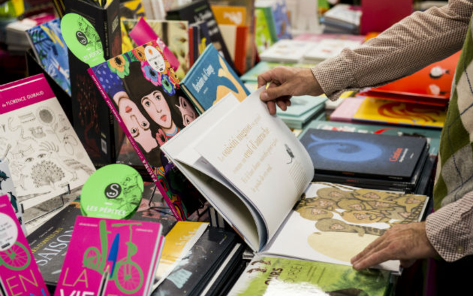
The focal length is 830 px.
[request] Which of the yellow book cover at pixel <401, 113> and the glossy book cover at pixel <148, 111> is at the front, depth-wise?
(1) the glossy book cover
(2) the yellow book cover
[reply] (1)
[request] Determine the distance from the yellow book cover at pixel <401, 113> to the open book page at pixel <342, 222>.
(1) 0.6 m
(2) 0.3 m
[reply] (1)
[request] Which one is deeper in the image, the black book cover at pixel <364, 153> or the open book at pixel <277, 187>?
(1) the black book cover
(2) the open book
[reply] (1)
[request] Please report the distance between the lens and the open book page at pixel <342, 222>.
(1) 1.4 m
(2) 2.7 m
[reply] (1)
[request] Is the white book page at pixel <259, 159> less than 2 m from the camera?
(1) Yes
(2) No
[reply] (1)
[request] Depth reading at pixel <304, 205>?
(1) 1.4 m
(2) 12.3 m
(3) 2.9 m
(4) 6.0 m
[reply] (1)
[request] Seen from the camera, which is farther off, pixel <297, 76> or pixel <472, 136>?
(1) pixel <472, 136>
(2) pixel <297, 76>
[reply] (2)
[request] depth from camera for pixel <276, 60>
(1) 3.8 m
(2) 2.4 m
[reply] (2)
